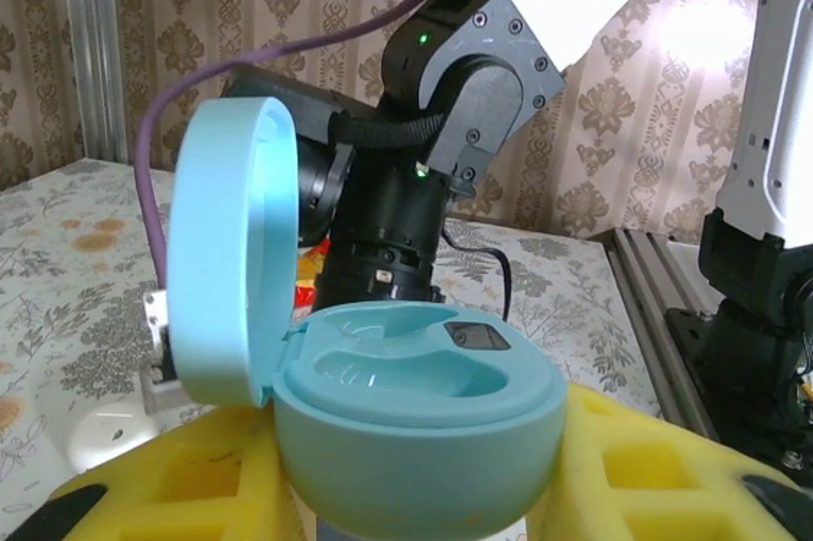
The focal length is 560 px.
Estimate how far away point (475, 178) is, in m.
0.260
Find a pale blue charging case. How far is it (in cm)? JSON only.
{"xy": [422, 411], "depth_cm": 6.0}
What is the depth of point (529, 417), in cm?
6.2
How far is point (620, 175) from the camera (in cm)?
72.3
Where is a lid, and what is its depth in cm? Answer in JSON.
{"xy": [231, 260], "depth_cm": 5.5}
